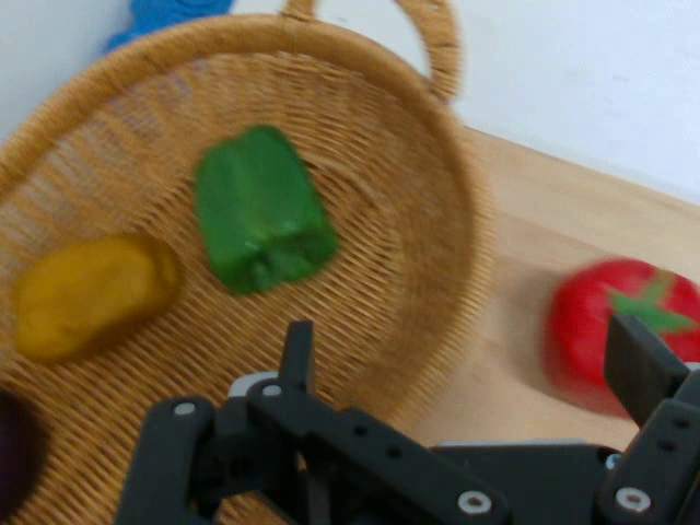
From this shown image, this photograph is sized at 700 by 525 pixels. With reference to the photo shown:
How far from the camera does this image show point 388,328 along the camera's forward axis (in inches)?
13.09

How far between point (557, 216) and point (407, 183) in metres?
0.096

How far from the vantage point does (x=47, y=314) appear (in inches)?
12.30

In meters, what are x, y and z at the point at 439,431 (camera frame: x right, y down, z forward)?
(0.045, 0.086, 0.335)

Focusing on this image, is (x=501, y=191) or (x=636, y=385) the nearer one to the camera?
(x=636, y=385)

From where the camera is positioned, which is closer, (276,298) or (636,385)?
(636,385)

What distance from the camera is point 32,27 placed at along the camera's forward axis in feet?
1.497

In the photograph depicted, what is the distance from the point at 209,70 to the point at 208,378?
0.168 metres

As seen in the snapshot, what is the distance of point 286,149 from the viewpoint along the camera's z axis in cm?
34.9

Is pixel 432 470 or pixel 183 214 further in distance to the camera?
pixel 183 214

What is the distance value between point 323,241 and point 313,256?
0.037ft

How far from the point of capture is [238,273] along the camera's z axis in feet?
1.096

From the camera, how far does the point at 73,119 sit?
343mm

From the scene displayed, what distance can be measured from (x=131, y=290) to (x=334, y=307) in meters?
0.099

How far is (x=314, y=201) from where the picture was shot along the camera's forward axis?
336mm

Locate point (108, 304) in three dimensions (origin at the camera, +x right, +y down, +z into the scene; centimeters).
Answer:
(-11.3, 2.0, 31.1)

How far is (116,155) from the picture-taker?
1.191 ft
